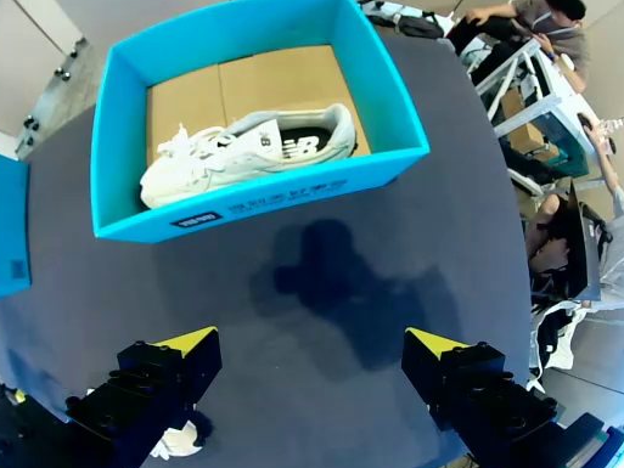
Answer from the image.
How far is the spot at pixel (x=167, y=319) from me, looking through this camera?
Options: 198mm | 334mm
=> 334mm
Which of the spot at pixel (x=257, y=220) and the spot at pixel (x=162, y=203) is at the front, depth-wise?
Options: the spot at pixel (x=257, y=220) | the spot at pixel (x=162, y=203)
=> the spot at pixel (x=162, y=203)
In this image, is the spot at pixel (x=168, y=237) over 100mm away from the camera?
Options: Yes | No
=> Yes
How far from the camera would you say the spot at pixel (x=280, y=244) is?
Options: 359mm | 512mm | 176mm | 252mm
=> 359mm
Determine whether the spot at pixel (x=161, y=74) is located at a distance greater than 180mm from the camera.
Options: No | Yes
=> Yes
